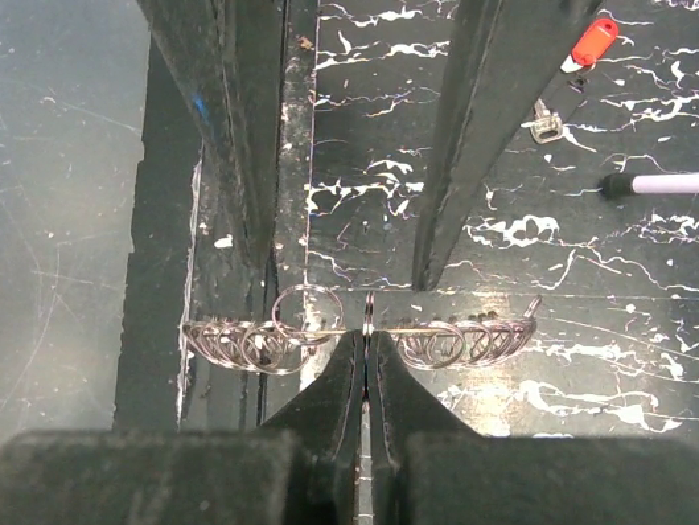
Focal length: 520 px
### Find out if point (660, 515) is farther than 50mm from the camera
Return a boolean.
false

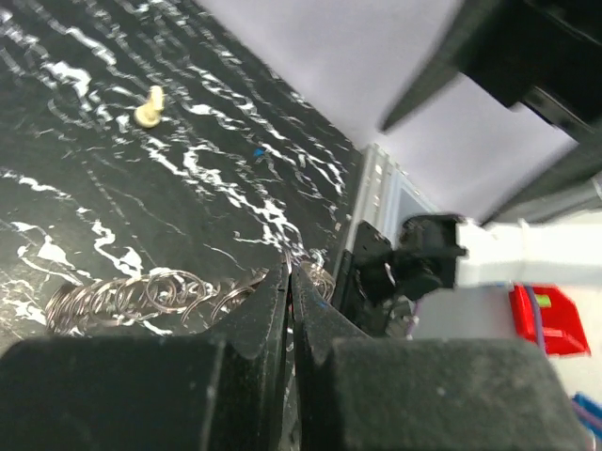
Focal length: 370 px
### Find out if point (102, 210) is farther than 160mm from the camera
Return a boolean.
true

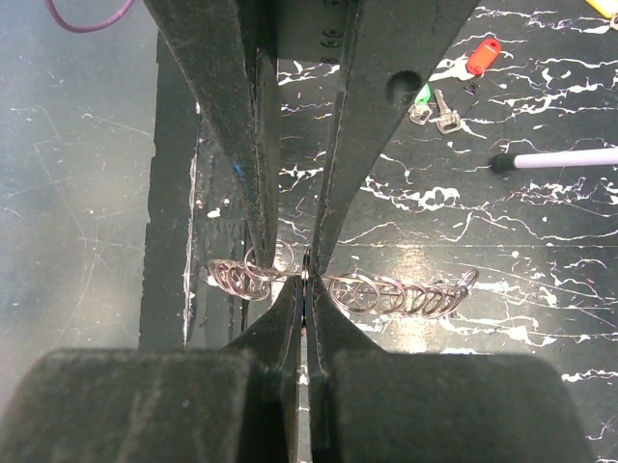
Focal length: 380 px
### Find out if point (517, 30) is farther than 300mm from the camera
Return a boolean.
true

